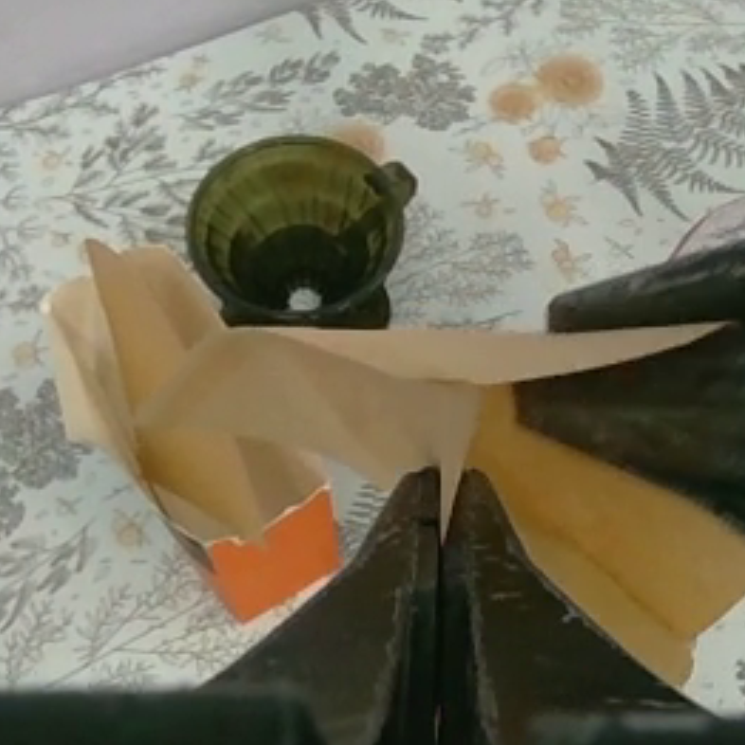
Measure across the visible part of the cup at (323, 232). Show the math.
Physical size ~ 10.4 cm
Opposite edges: (188, 229), (401, 234)
Apparent size = sqrt((401 - 188)**2 + (234 - 229)**2) = 213 px
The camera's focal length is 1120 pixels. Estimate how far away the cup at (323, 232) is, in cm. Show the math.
Distance = focal length * physical size / apparent size = 1120 * 10.4 / 213 = 54.7 cm
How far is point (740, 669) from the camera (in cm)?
54.5
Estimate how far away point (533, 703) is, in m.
0.08
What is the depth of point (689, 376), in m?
0.13
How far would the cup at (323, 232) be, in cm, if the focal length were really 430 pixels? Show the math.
Distance = focal length * physical size / apparent size = 430 * 10.4 / 213 = 21.0 cm
